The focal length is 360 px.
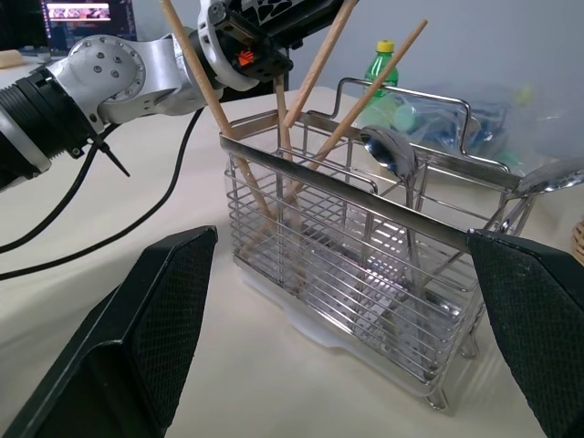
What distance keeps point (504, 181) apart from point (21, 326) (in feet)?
1.216

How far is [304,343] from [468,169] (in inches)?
6.78

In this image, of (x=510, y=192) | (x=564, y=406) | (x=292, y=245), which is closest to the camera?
(x=564, y=406)

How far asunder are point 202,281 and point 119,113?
0.238 meters

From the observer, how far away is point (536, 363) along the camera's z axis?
71mm

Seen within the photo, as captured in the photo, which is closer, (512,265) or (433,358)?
(512,265)

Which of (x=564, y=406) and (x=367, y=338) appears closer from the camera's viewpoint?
(x=564, y=406)

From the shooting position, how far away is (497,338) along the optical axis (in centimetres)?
8.5

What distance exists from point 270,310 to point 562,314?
0.854ft

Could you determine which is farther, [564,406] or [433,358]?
[433,358]

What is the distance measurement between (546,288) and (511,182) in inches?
6.41

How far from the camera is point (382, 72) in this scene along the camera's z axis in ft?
0.779

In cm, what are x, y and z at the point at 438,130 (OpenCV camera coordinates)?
(20.0, -11.8, 47.9)

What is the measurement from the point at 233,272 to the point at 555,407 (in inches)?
11.96

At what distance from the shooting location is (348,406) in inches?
9.38

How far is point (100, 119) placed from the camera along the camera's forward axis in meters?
0.271

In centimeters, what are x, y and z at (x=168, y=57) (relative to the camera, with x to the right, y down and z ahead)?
(-9.1, -12.3, 27.1)

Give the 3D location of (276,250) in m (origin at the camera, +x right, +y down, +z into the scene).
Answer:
(-0.010, 0.025, 0.282)

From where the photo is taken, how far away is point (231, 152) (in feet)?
0.812

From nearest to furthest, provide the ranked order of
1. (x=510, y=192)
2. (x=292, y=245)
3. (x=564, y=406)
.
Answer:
1. (x=564, y=406)
2. (x=510, y=192)
3. (x=292, y=245)

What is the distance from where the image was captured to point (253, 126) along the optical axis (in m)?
0.267

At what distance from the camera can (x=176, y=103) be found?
0.293 metres

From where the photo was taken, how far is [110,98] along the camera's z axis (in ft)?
0.862
